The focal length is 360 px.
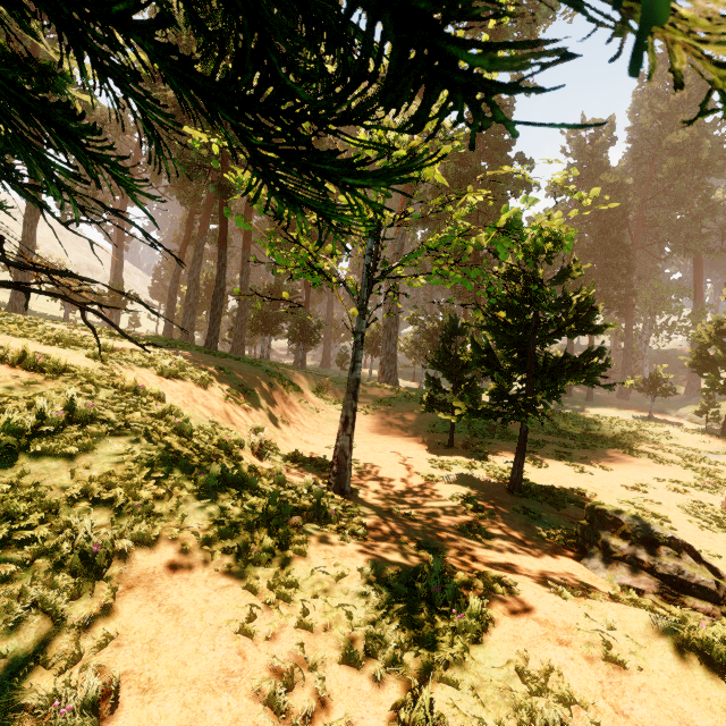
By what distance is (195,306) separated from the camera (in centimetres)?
2969

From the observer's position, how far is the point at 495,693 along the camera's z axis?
3.97m

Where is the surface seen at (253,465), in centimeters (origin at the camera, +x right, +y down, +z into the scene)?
(-304, 285, 1009)

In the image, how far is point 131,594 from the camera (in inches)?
177

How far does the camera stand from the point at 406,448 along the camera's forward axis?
642 inches

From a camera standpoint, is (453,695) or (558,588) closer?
(453,695)

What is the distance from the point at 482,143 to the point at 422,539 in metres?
39.8

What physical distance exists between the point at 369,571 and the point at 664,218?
61924mm

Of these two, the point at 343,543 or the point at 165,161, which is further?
the point at 343,543

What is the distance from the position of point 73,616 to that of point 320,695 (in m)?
2.91

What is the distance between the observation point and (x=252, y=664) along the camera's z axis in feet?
13.2

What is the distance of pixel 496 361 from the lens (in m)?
11.9

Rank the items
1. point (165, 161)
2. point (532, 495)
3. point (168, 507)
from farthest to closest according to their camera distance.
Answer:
point (532, 495) > point (168, 507) > point (165, 161)

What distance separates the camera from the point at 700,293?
52.6m

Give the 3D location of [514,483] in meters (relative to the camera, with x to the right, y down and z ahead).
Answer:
(4.91, 3.92, 11.78)

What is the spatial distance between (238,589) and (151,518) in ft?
5.76

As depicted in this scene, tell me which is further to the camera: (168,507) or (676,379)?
(676,379)

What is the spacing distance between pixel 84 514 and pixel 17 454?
1.46 metres

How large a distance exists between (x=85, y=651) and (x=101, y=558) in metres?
1.00

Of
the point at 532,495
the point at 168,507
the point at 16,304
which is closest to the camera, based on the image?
the point at 168,507

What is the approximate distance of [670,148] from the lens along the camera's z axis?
47.7 metres

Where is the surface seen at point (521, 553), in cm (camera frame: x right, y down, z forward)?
(337, 405, 773)

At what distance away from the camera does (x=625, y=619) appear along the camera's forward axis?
475 cm
